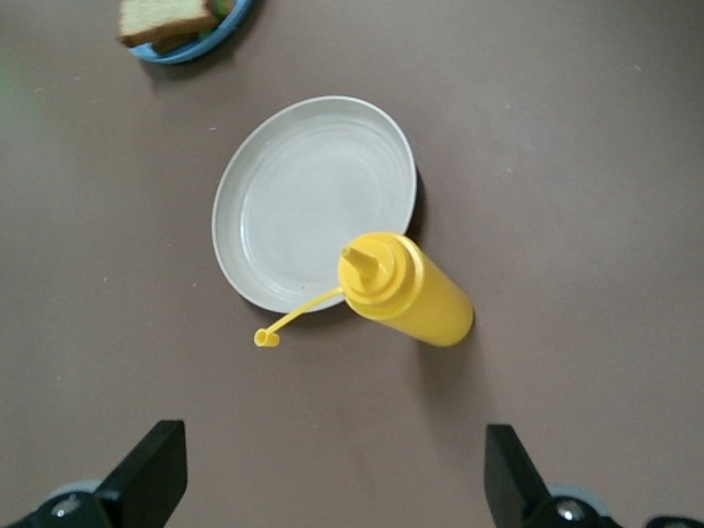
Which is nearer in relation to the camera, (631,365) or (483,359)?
(631,365)

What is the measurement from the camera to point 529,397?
1.131 feet

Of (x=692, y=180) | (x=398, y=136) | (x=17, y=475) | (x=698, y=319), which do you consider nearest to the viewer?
(x=698, y=319)

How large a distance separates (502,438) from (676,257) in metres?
0.271

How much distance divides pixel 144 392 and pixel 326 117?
308 mm

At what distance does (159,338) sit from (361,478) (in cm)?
24.4

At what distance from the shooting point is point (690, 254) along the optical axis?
0.329m

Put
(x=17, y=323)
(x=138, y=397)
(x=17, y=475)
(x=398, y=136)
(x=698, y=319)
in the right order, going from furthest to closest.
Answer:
(x=17, y=323)
(x=17, y=475)
(x=138, y=397)
(x=398, y=136)
(x=698, y=319)

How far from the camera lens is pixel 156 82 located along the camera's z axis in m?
0.618

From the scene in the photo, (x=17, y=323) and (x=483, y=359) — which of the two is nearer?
(x=483, y=359)

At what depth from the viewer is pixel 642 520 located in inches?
11.81

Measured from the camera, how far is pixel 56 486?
50.3 cm

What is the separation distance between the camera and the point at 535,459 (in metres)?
0.333

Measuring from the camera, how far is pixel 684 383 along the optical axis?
1.019 ft

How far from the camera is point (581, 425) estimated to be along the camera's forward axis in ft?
1.072

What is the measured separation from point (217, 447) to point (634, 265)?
1.173 feet

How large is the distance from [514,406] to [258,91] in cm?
39.9

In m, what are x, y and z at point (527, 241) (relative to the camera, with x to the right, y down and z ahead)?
(0.131, -0.017, 0.377)

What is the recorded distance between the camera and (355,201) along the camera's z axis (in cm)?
44.4

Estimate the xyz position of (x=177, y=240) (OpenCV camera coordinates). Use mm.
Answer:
(-177, -25, 529)

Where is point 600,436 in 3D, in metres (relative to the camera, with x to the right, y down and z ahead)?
(0.158, 0.110, 0.321)

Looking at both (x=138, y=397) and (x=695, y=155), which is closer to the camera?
(x=695, y=155)

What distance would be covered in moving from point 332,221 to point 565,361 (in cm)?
21.9
